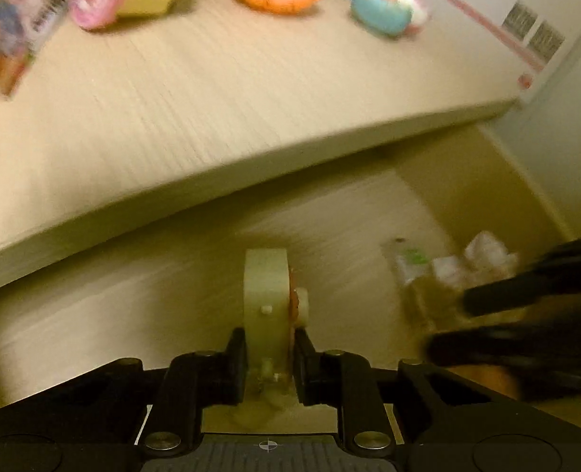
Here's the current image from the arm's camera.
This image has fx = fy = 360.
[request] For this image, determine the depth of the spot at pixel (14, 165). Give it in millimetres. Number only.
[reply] 79
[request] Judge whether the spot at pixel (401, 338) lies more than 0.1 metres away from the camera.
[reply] Yes.
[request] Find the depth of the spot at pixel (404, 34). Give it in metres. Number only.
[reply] 0.224
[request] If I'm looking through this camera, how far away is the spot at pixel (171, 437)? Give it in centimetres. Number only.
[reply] 5.9
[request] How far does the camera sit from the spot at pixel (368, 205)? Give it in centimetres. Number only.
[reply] 28.7
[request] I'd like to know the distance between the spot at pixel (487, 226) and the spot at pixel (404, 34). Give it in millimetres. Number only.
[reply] 168
